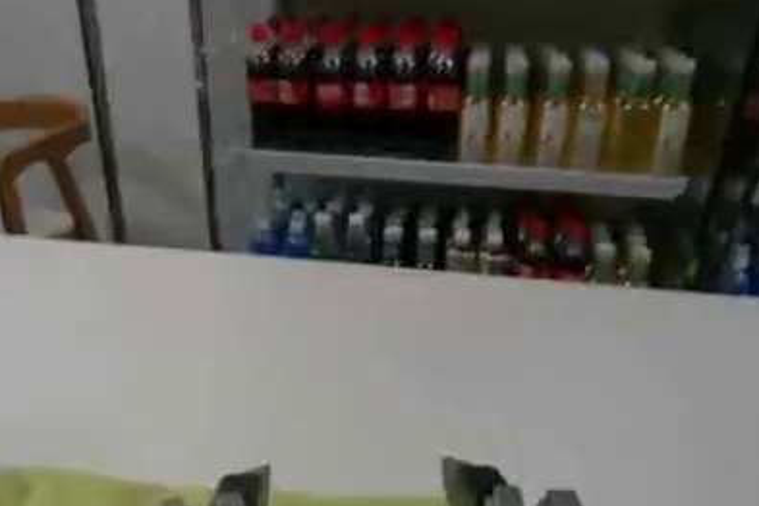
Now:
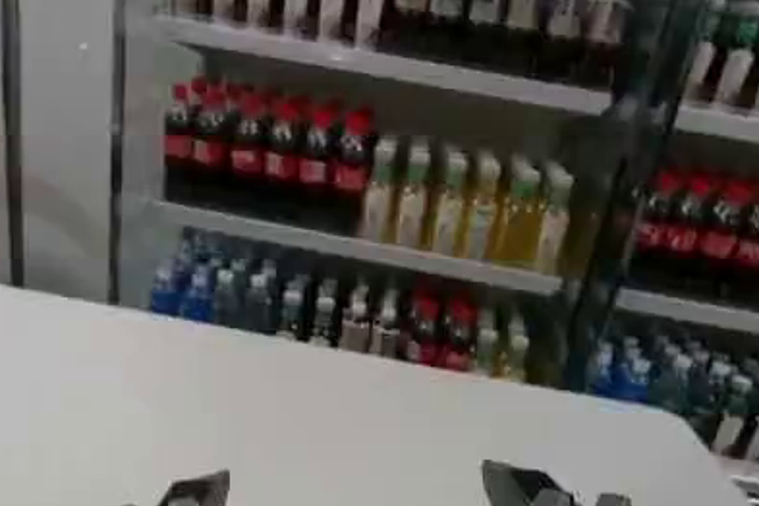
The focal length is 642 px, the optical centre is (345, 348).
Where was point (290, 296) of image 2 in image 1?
[390, 232]
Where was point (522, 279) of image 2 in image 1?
[641, 184]
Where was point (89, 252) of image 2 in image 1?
[187, 209]
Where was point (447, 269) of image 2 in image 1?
[555, 184]
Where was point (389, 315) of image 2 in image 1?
[495, 241]
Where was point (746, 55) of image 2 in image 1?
out of view
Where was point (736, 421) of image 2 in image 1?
out of view
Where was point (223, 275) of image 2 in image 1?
[319, 218]
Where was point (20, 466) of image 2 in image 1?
[162, 418]
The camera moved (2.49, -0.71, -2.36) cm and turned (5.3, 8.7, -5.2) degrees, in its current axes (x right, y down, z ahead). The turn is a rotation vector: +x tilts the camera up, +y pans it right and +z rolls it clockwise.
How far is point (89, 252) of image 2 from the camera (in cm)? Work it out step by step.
Same point in image 1: (187, 209)
Lens distortion: small
Corrected for the turn = (187, 209) rotated by (-5.3, -8.7, 5.2) degrees = (94, 246)
Parallax in y = 246 - 252 = -6 px, too small to triangulate
Depth ≈ 205.5 cm
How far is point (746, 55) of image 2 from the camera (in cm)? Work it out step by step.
Same point in image 1: out of view, so can't triangulate
Depth ≈ 115.8 cm
